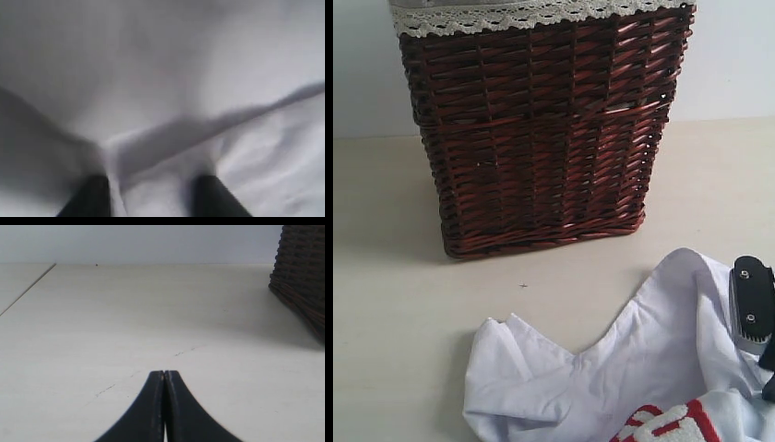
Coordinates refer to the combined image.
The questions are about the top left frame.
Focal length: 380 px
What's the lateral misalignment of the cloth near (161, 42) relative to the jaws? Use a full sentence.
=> I need to move sideways to line up with the cloth near (161, 42), and the move is 0.3cm right.
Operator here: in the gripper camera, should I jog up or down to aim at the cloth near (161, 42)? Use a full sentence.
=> As shown by the wrist cam, the gripper reaches the cloth near (161, 42) in aim by moving up.
